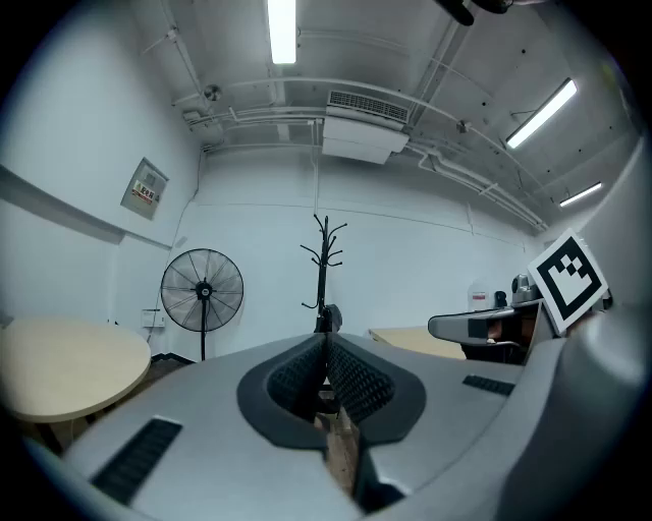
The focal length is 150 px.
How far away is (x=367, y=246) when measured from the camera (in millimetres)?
1897

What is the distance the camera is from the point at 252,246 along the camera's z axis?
5.753 feet

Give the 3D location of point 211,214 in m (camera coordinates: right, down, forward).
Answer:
(-1.558, -0.593, 1.782)

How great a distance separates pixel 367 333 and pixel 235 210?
2.263 m

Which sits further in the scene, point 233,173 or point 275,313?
point 233,173

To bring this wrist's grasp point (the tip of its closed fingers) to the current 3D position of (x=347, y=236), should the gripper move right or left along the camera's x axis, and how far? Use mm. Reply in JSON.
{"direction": "right", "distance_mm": 263}

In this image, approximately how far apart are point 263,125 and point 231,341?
9.699 feet

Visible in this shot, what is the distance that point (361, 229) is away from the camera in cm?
193.8

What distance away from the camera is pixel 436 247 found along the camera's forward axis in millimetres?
2011

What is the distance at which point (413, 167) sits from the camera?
2290 mm

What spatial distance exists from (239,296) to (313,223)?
3.955ft

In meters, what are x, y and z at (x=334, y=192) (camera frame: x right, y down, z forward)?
(0.117, -0.886, 2.011)

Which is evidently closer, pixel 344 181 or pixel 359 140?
pixel 359 140

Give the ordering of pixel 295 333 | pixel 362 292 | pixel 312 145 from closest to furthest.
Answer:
pixel 295 333
pixel 362 292
pixel 312 145

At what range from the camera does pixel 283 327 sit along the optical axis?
5.276 ft

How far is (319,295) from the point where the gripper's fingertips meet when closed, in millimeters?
1068

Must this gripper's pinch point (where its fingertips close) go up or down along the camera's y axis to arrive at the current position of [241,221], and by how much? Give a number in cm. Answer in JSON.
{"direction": "up", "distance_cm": 51.8}

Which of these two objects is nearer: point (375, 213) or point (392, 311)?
point (392, 311)

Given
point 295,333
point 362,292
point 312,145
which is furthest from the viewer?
point 312,145

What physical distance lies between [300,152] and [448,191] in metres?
2.707

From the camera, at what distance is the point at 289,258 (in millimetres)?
1772

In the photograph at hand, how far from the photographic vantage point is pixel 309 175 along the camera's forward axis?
2.029 m

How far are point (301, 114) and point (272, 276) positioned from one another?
2080mm

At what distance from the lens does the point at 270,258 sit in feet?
5.732

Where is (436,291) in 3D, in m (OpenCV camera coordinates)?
(1.542, 0.475, 1.869)

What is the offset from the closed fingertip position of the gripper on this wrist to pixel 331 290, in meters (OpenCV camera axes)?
(0.055, 0.324, 1.634)

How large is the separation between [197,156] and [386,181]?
9.610 ft
